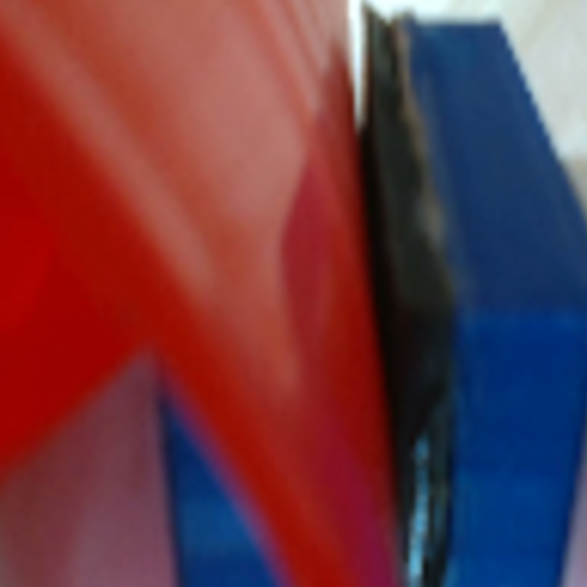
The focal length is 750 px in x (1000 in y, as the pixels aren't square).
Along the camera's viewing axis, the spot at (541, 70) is 0.264 m out.
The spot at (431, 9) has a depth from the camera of 0.254 m.
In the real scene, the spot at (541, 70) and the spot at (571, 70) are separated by 0.010 m, point to point.
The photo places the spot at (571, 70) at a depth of 0.263 m.
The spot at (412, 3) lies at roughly 0.252 m from the camera.
